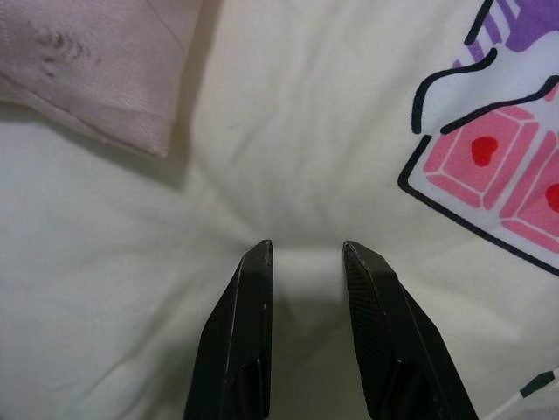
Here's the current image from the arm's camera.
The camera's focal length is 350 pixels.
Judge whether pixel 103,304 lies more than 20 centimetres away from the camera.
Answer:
No.
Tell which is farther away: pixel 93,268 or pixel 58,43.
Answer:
Pixel 93,268.
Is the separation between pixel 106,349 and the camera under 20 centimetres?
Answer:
Yes.
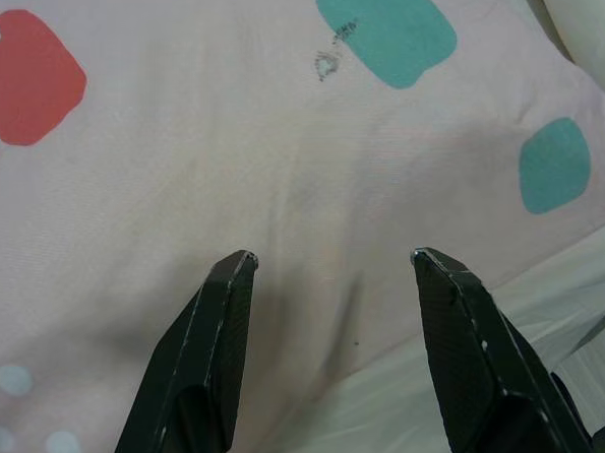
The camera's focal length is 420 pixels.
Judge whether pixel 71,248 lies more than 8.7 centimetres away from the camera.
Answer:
Yes.
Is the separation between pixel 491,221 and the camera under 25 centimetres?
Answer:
Yes.
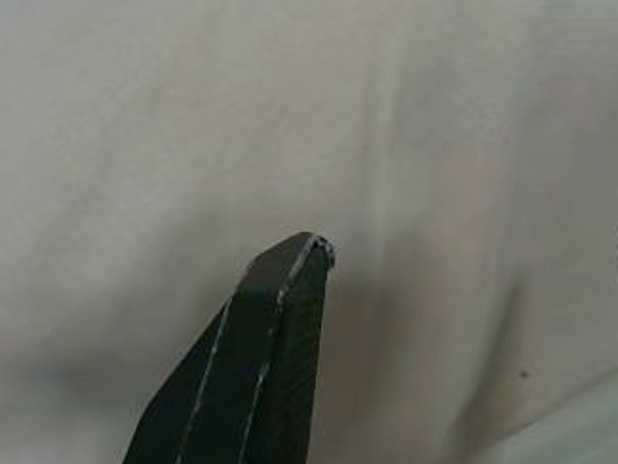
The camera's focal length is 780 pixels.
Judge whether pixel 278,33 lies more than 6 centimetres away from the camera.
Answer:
Yes.
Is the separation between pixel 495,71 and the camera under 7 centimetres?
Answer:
No.
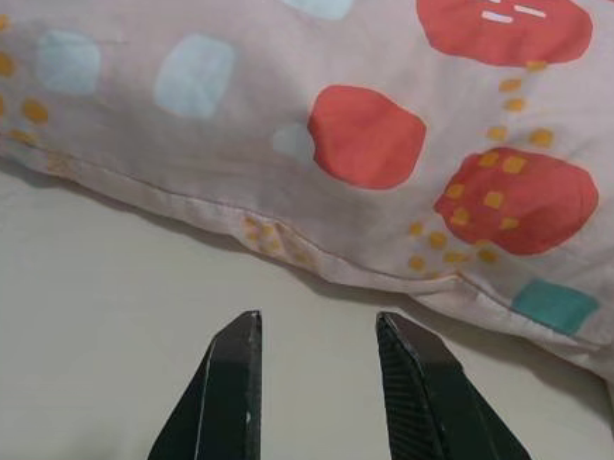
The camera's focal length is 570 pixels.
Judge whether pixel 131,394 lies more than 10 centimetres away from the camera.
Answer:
Yes.
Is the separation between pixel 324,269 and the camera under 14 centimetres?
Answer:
No.
